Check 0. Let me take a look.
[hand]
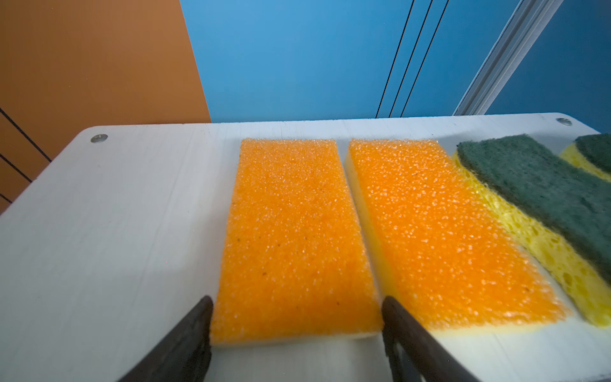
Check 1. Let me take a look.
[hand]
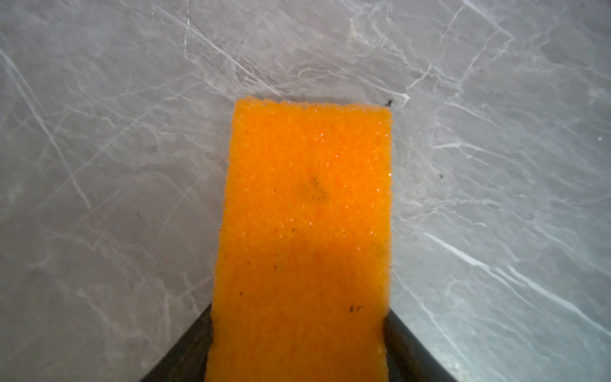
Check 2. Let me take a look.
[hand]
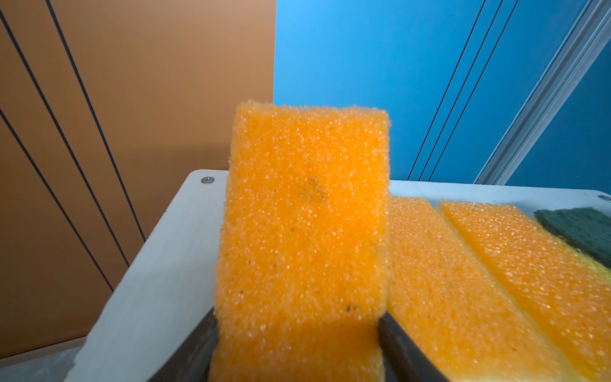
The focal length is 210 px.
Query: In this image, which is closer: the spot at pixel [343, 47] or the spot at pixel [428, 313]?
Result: spot at pixel [428, 313]
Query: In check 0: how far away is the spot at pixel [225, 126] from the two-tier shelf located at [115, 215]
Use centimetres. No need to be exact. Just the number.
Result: 11
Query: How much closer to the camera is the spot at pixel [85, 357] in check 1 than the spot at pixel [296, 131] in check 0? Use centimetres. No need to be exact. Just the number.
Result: 10
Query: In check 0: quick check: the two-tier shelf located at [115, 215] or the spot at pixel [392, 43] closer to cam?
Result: two-tier shelf located at [115, 215]
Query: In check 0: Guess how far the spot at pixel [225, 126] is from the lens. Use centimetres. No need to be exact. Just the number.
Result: 20
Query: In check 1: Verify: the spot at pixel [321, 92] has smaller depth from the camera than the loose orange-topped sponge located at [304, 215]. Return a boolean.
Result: false
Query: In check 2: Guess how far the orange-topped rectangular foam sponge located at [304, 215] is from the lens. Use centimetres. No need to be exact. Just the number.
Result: 8
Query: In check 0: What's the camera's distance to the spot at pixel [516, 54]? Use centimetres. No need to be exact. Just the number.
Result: 43
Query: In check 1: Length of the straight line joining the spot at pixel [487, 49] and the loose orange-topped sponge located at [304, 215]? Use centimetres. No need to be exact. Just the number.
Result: 13
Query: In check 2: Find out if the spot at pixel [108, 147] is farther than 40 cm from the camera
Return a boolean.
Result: false
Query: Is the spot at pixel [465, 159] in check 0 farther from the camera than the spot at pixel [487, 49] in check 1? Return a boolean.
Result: true
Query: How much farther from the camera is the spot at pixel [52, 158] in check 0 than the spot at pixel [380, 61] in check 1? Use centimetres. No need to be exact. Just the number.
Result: 16
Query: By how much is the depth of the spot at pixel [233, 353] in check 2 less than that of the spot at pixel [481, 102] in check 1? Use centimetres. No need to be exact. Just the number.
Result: 4
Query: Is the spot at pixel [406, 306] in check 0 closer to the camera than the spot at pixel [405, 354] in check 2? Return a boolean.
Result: false
